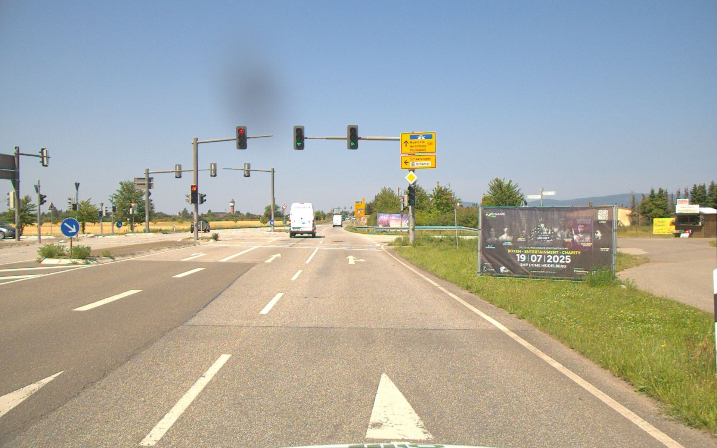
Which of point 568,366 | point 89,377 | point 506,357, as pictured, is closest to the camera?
point 89,377

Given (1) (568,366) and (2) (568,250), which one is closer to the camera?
(1) (568,366)

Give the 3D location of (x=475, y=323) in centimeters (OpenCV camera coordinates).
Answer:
(169, 149, 914)

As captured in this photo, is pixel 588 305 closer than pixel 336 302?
Yes

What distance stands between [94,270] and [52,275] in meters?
1.69

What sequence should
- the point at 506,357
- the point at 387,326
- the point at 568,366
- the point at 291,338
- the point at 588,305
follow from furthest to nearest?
the point at 588,305, the point at 387,326, the point at 291,338, the point at 506,357, the point at 568,366

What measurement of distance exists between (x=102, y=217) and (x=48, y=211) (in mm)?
16648

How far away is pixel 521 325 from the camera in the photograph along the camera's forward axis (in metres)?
9.10

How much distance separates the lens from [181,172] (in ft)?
208

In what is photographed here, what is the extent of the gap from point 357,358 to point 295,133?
30734 mm

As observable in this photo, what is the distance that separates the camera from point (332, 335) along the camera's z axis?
26.8 feet

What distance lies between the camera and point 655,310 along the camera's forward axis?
1023 centimetres

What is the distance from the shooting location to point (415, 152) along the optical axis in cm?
3582

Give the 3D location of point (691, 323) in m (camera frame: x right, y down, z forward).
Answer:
(4.80, 1.45, 8.83)

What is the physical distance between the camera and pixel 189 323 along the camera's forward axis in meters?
9.03

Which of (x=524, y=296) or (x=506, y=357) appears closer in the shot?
(x=506, y=357)

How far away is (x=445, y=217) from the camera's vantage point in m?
71.8

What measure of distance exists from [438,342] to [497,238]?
8.85 metres

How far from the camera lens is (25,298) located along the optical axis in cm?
1135

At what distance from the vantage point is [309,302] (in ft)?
37.7

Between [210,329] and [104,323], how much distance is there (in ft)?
5.46

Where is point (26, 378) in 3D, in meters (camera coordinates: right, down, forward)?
(-3.25, 1.45, 5.80)

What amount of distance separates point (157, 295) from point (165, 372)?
21.5 feet
